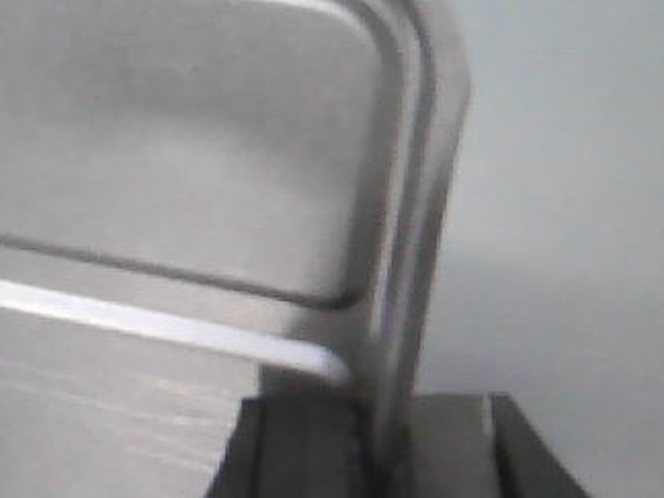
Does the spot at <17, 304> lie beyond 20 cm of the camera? No
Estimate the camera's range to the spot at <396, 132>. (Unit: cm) The spot at <396, 132> sits about 12 cm away.
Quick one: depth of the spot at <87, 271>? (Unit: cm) 14 cm, roughly.
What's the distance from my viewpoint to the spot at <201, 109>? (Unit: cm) Estimated at 12 cm.
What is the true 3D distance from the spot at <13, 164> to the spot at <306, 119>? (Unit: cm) About 4 cm.
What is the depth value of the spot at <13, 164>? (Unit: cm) 13 cm.
